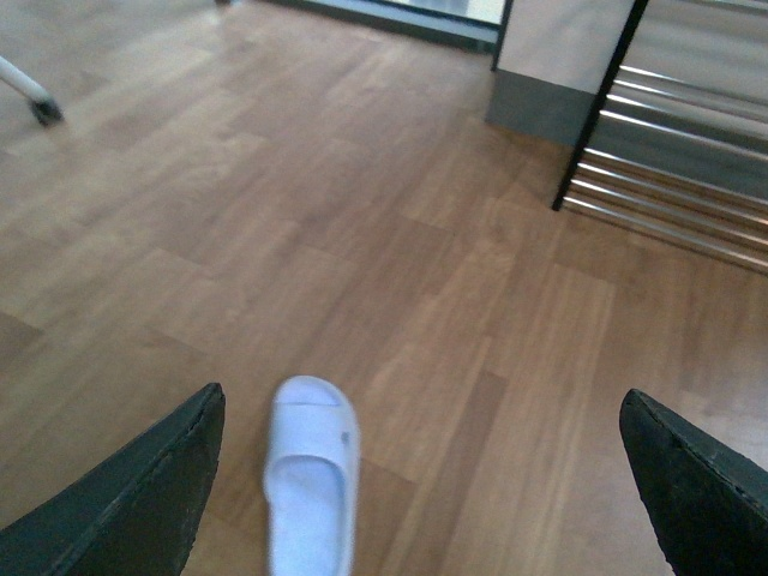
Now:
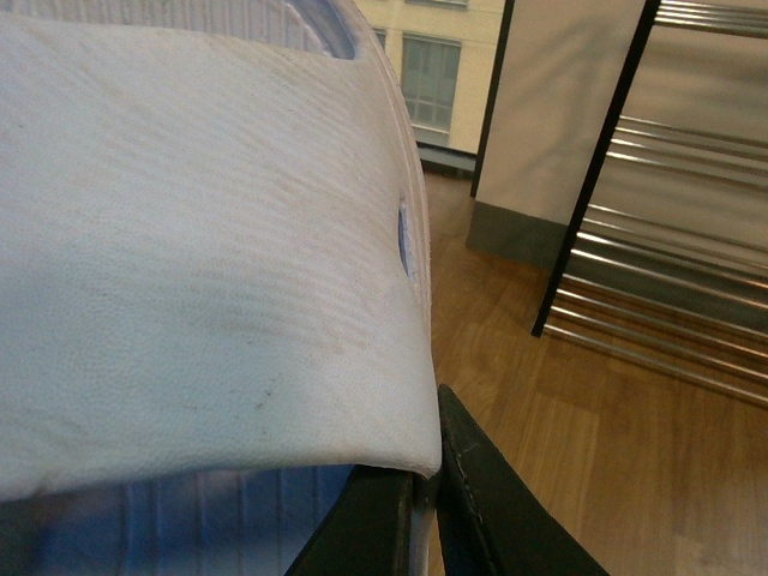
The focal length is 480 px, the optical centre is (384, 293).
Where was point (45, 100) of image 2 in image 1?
out of view
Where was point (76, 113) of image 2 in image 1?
out of view
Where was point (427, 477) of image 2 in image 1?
on the gripper
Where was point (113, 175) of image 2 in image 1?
out of view
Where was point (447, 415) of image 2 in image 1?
on the gripper
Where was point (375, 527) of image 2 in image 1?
on the gripper
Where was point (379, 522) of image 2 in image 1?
on the gripper
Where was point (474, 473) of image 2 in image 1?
on the gripper
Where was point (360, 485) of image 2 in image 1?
on the gripper
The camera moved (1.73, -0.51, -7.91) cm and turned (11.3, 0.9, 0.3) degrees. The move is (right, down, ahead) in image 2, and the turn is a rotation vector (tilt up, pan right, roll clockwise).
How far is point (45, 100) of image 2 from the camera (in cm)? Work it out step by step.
Match in image 1: out of view, so can't triangulate
Depth ≈ 6.4 cm
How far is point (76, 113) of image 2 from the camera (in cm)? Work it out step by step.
Match in image 1: out of view, so can't triangulate
Depth ≈ 6.4 cm
